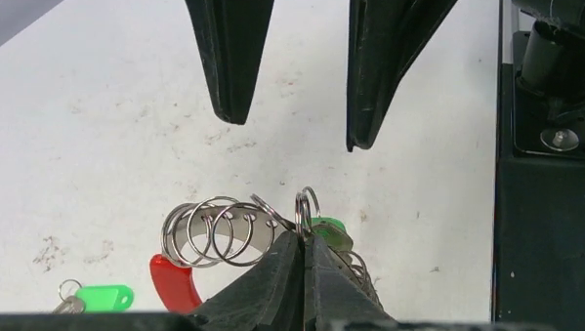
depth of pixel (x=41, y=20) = 71.7 centimeters
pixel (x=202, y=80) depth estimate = 51.4 centimeters
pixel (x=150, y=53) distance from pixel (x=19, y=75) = 18.3 centimeters
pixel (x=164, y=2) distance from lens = 69.5 centimeters
